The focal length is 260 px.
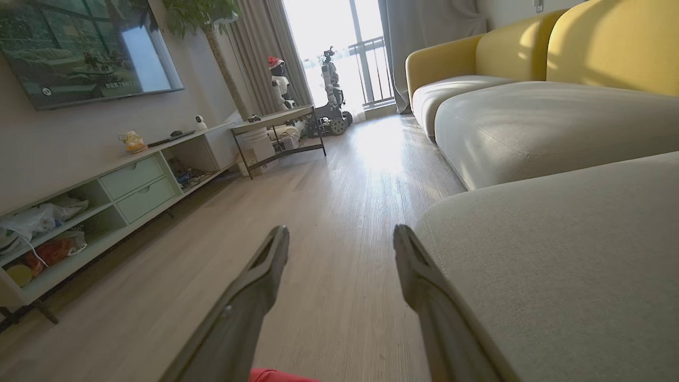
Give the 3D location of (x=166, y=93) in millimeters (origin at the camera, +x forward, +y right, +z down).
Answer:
(2294, -1516, -854)

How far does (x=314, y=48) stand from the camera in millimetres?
3744

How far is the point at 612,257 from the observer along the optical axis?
0.258m

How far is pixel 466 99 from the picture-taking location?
4.196 feet

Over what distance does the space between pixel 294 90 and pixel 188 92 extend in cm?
150.0

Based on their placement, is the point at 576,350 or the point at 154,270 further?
the point at 154,270

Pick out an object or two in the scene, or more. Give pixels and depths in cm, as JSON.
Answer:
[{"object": "low cabinet", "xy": [106, 211], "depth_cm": 141.4}, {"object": "seat", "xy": [562, 254], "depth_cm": 28.5}]

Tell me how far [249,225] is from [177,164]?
1.182 metres

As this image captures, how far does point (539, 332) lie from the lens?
0.227 meters

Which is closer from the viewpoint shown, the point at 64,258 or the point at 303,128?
the point at 64,258

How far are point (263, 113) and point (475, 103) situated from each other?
3198 mm

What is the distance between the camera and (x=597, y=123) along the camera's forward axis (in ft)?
1.963

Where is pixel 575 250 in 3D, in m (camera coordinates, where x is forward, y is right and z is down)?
(0.284, 0.261, 0.066)

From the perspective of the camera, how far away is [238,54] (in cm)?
351.5

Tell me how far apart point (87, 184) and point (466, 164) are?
183.1 cm

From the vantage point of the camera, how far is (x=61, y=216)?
1.237m

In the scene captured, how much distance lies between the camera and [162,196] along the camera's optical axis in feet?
5.527
